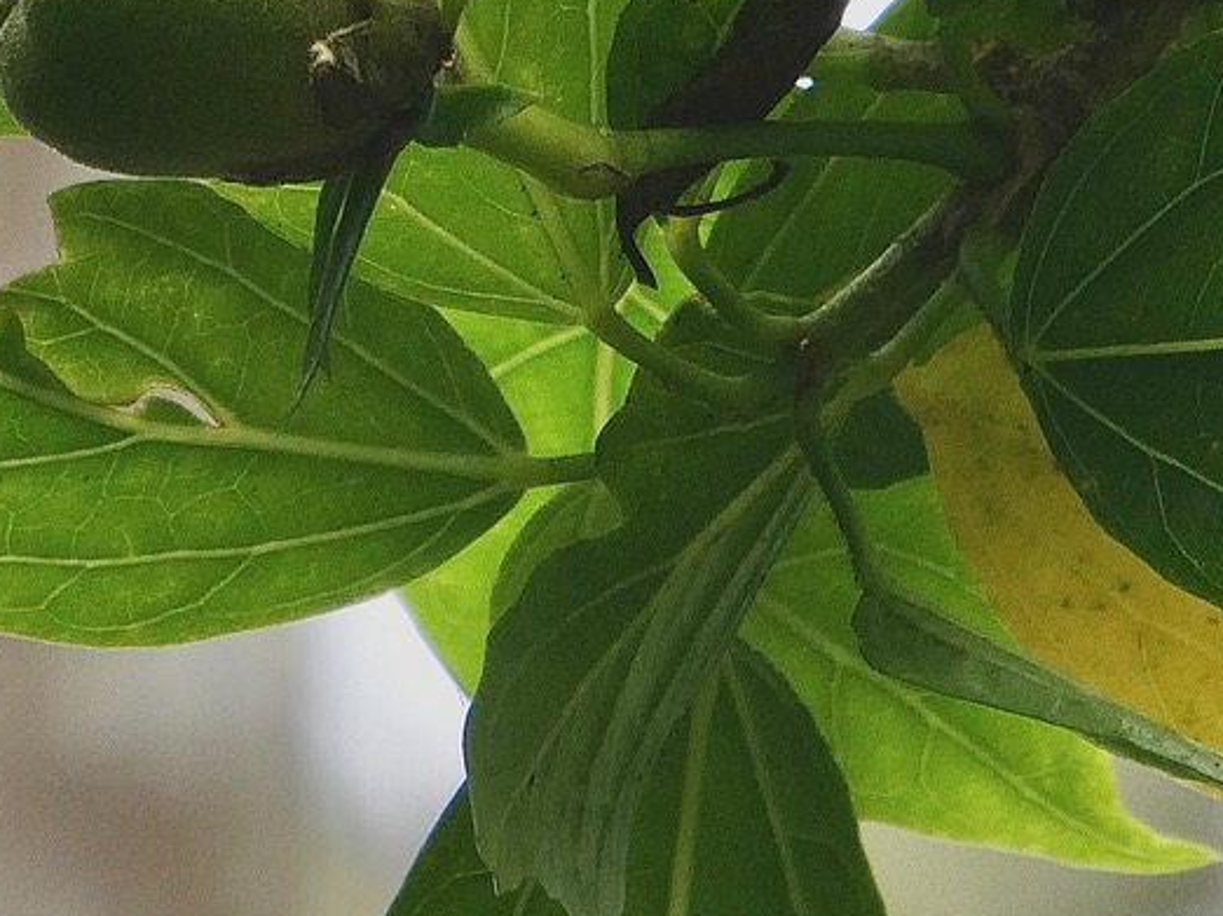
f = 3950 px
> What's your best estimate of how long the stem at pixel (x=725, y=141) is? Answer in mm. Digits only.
32
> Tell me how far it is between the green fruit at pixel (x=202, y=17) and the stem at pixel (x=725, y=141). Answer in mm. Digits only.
38
